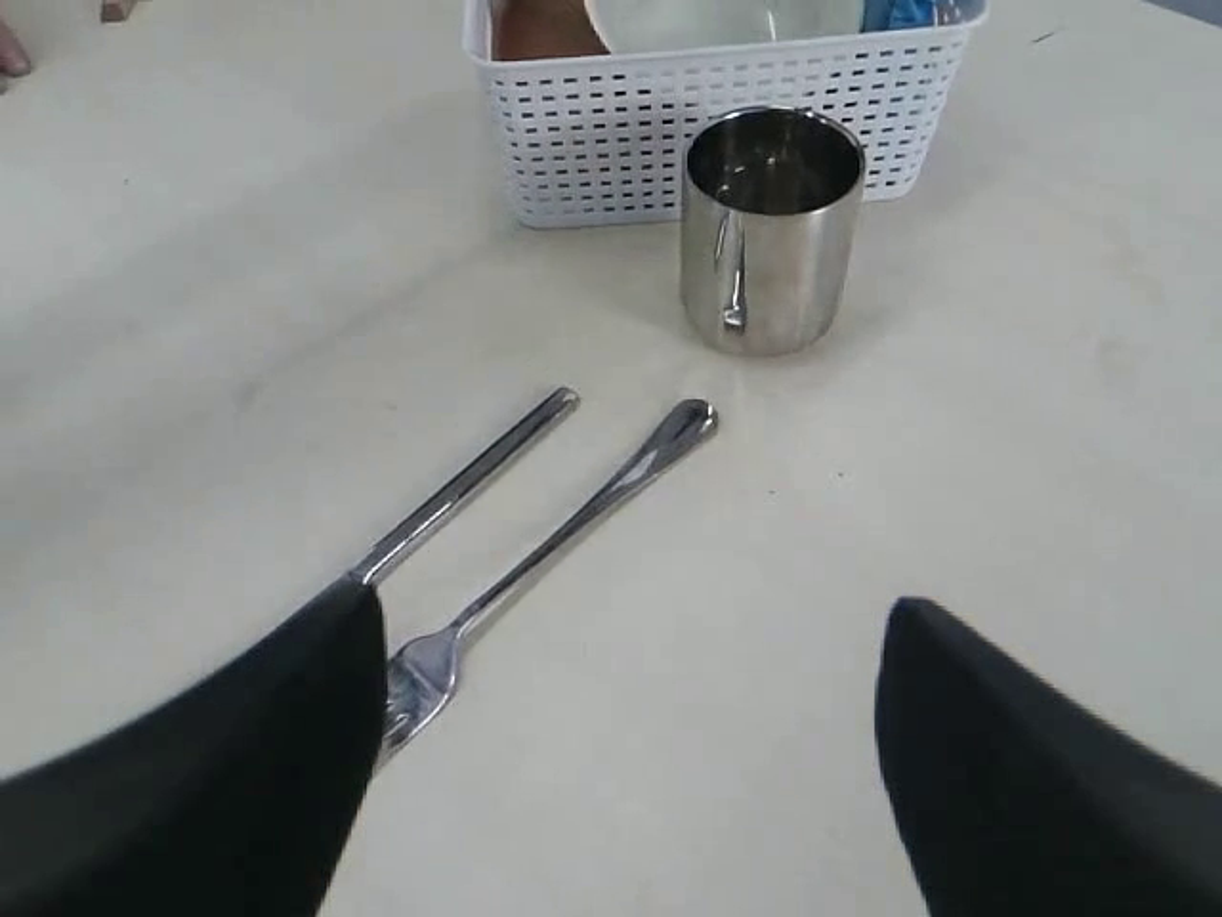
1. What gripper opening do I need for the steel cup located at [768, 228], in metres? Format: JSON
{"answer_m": 0.065}
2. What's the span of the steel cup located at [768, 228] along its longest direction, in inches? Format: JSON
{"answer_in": 3.8}
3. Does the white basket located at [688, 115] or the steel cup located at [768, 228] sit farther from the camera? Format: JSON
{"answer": "white basket"}
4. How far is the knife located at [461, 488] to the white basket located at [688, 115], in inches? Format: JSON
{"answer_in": 7.1}
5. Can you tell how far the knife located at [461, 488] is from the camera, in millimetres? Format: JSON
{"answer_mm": 362}
